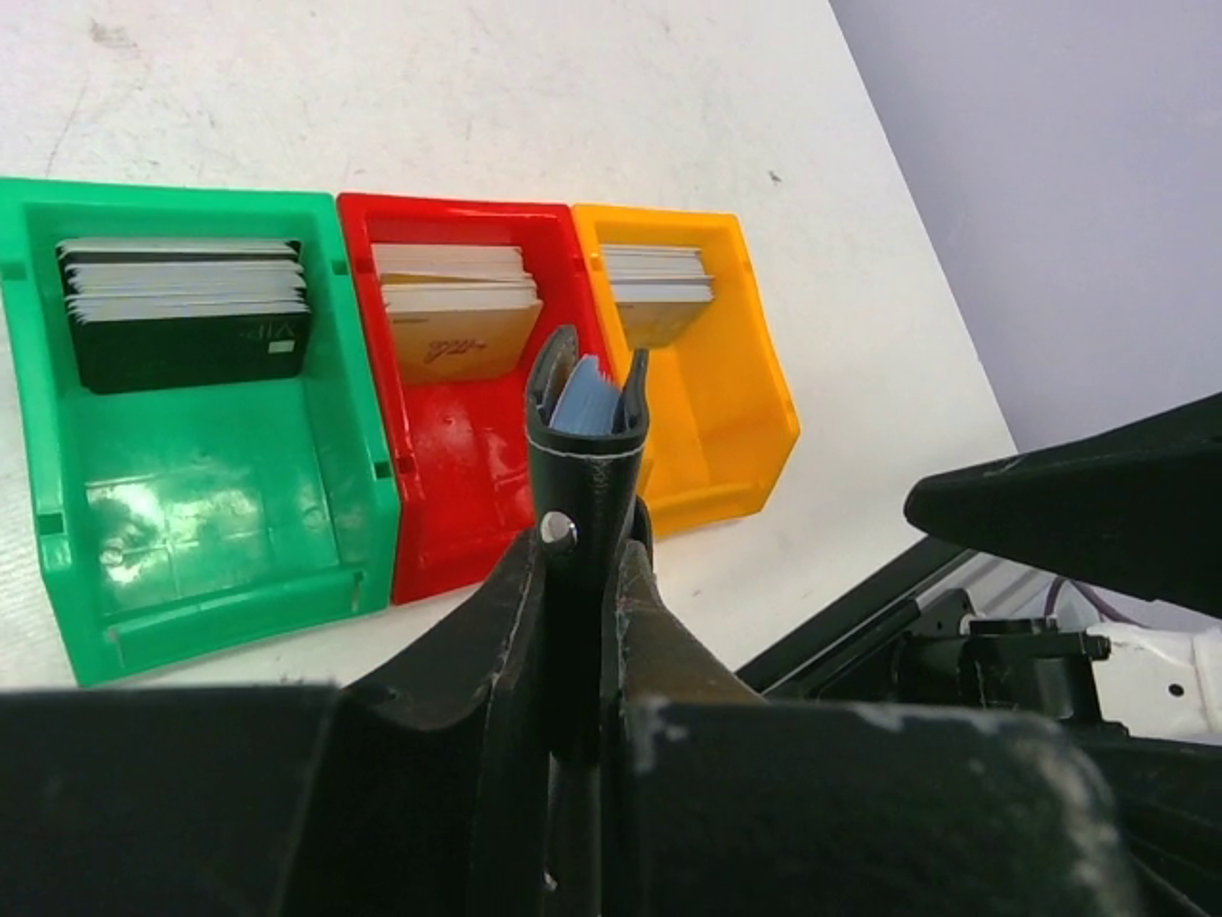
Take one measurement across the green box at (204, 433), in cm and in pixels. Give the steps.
Actual size ≈ 18.2 cm
Edge pixels: (170, 190), (235, 644)
Size in pixels = √((235 - 170)² + (644 - 190)²) = 459 px
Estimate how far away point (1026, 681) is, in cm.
43.7
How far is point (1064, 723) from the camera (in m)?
0.417
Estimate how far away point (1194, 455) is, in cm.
14.7
